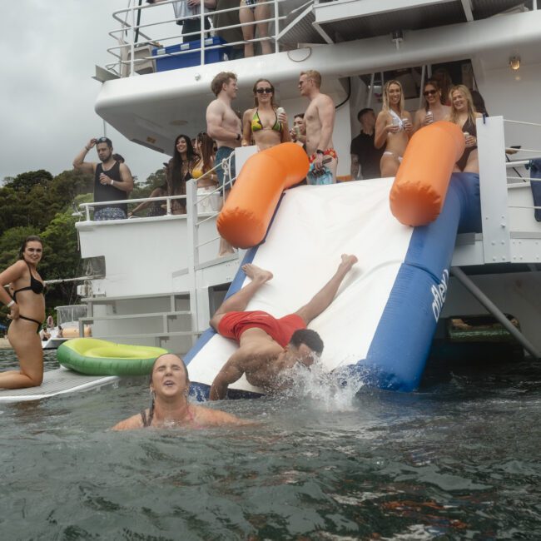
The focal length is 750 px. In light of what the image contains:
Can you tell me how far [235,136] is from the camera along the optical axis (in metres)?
8.95

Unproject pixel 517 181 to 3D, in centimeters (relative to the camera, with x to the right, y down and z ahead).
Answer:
(315, -113, 955)

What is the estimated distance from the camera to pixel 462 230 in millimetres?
7242

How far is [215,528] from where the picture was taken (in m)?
2.80

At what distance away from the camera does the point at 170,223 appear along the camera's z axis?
10203mm

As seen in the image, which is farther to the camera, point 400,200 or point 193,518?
point 400,200

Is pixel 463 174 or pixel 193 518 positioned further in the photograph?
pixel 463 174

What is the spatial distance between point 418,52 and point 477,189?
3.38m

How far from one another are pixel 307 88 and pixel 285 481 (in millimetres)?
5699

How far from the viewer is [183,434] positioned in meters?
4.32

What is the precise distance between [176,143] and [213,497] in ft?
25.9

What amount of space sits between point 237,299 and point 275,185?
4.54 ft

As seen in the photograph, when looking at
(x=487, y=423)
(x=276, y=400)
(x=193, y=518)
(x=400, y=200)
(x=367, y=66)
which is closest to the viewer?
(x=193, y=518)

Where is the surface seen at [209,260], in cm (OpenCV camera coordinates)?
(-75, -12, 915)

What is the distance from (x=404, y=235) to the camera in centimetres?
634

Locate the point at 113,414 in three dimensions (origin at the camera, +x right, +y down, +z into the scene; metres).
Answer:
(-1.13, 1.04, 5.39)

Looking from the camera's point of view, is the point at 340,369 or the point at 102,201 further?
the point at 102,201

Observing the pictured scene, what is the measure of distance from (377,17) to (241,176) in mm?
3529

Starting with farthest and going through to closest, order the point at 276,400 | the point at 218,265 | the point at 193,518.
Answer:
the point at 218,265 > the point at 276,400 > the point at 193,518

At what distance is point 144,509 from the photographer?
3.00 meters

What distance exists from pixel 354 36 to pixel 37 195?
4695 cm

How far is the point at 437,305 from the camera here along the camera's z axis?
19.6 ft

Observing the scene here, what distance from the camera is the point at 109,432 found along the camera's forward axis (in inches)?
176
